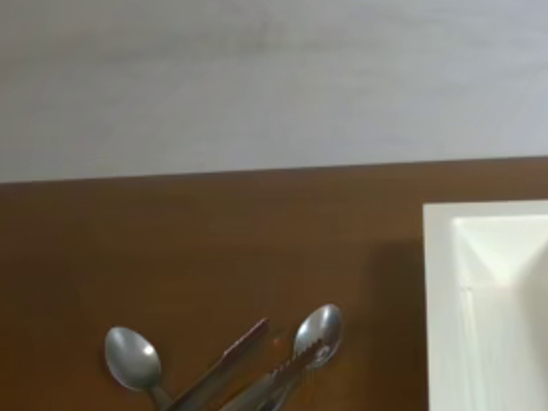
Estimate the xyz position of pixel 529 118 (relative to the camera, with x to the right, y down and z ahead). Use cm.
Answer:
(22.6, -7.7, 56.2)

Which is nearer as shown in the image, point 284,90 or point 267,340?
point 267,340

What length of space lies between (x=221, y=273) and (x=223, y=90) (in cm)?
20.3

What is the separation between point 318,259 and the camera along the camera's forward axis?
1.541 ft

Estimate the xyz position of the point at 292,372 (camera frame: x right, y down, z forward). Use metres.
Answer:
(0.011, 0.095, 0.360)

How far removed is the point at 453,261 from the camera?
362 mm

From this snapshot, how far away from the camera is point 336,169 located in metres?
0.610

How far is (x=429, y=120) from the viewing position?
57.9 cm

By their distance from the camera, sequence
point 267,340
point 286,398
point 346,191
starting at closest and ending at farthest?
point 286,398 → point 267,340 → point 346,191

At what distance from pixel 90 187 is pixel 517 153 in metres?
0.410

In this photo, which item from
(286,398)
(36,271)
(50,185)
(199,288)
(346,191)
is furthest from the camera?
(50,185)

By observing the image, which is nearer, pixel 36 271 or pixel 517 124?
pixel 36 271

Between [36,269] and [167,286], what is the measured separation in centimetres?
12.4

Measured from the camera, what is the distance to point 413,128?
586 mm

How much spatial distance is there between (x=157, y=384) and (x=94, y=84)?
0.353 m

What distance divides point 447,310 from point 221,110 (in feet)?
1.151

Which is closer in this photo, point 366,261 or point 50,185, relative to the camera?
point 366,261

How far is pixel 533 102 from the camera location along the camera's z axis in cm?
55.5

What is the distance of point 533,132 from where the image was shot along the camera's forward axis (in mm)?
566

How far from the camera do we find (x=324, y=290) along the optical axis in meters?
0.431

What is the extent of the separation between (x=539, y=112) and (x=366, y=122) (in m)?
0.152

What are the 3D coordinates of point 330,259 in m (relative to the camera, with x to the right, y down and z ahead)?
(0.042, 0.039, 0.467)

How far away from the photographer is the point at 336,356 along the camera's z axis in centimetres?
37.0
